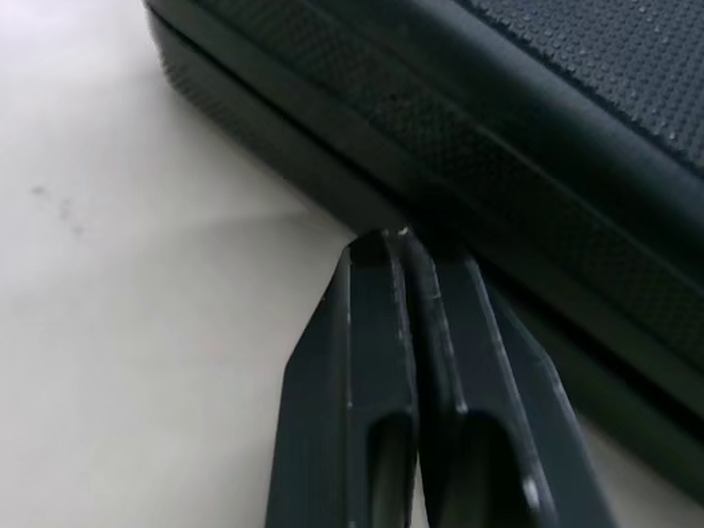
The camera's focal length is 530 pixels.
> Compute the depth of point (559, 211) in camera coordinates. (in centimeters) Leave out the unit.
7.5
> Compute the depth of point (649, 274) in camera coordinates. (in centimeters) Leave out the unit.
7.3
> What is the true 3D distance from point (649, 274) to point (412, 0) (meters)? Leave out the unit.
0.052
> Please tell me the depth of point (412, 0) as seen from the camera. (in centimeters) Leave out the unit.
7.3
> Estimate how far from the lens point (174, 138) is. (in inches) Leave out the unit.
4.7
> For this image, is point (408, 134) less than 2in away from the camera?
No
